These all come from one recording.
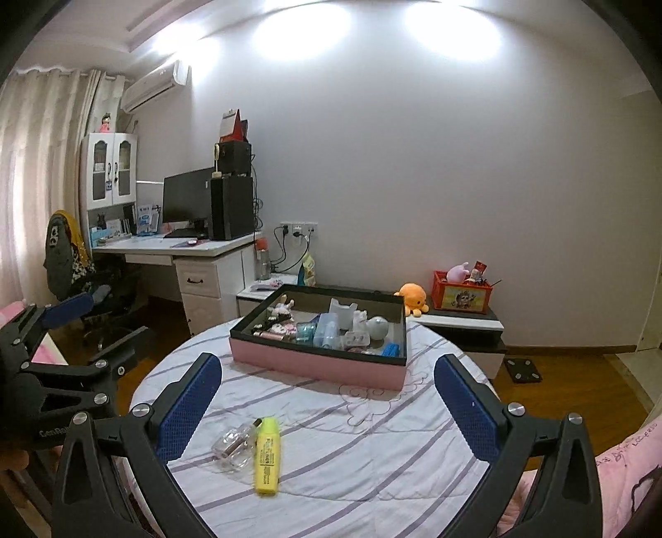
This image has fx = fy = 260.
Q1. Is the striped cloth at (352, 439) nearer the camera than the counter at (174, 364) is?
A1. yes

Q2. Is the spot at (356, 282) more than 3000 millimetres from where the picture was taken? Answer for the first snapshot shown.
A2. no

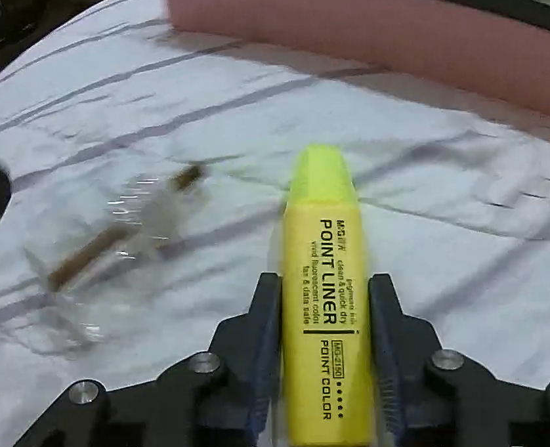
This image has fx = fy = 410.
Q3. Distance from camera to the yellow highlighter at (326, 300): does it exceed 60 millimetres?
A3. yes

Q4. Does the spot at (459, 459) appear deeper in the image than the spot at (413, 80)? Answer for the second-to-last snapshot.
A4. no

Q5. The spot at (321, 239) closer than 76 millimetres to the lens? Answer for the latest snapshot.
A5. no

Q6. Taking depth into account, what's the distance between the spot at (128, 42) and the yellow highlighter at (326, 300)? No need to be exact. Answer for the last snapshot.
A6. about 220 millimetres

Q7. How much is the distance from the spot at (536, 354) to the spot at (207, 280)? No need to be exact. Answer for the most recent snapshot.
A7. about 108 millimetres

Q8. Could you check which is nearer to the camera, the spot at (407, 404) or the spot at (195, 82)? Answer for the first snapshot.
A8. the spot at (407, 404)

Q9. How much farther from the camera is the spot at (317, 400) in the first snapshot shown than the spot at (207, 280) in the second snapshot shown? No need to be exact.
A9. 190 millimetres

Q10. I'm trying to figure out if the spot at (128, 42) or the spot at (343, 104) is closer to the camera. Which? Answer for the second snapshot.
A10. the spot at (343, 104)

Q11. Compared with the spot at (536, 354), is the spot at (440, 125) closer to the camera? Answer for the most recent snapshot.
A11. no

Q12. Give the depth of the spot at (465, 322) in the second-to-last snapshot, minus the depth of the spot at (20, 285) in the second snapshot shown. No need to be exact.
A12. 1005 millimetres

